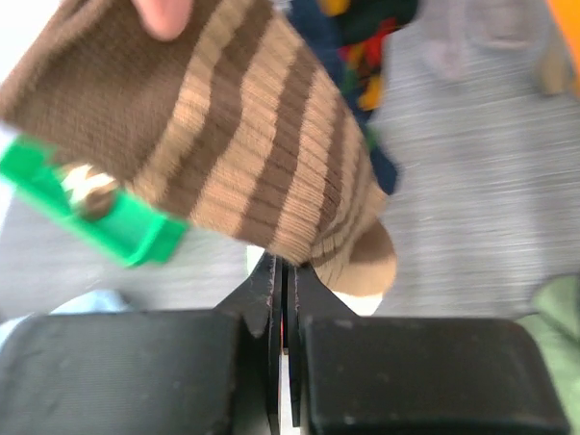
Which one is farther, camera-wise: point [90, 74] or point [556, 186]?
My answer is point [556, 186].
Check if point [547, 147] is closer to camera than point [296, 215].
no
Give an estimate of the distance between point [556, 186] and point [547, 147]. Answer in millimeters.
I get 43 millimetres.
